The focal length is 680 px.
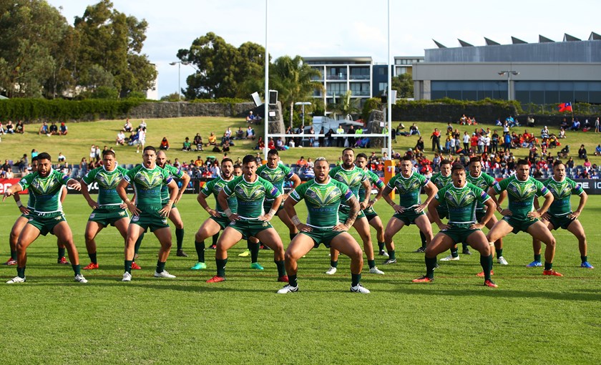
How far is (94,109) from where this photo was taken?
6938 centimetres

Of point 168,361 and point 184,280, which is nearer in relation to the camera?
point 168,361

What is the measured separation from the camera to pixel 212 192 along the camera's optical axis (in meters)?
13.5

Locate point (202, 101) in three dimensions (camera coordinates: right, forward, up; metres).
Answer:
(-10.99, 77.06, 9.14)

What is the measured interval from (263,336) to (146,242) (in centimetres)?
1018

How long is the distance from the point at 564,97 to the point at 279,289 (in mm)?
70991

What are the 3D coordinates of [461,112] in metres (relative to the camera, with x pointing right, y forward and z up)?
(15.08, 64.31, 6.62)

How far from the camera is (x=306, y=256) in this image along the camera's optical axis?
1467 centimetres

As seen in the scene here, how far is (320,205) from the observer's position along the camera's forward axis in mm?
10211

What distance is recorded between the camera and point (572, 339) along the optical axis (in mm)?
7672

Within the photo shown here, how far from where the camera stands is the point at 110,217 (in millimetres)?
12547

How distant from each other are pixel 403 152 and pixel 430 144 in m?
4.95

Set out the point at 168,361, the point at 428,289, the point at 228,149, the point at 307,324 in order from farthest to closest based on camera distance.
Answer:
the point at 228,149 → the point at 428,289 → the point at 307,324 → the point at 168,361

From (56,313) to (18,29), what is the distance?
72.6 meters

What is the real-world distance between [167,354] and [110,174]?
6342mm

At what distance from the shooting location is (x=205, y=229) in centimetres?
1286

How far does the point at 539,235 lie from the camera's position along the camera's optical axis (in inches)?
474

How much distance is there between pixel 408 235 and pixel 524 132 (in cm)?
3744

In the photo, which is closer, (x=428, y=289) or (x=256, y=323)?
(x=256, y=323)

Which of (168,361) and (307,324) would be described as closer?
(168,361)

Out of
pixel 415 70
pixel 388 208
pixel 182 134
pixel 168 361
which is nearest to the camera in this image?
pixel 168 361

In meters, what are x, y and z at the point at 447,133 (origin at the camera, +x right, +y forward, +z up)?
(10.90, 50.78, 3.63)

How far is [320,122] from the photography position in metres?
66.6
